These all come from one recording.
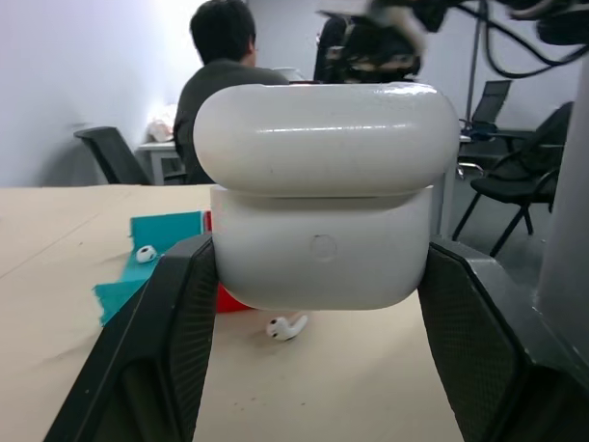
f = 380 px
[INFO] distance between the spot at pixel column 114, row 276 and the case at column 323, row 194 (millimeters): 332
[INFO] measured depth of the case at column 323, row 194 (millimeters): 78
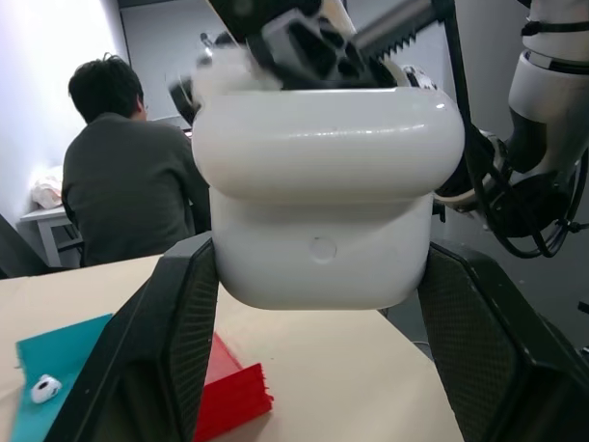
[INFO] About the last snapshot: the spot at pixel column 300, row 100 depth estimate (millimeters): 71
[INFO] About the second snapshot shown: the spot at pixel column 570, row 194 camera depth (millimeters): 321
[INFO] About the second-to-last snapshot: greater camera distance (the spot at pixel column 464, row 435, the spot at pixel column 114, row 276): spot at pixel column 114, row 276
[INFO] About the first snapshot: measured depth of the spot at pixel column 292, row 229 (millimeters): 82
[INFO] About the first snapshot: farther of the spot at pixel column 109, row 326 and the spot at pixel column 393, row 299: spot at pixel column 393, row 299
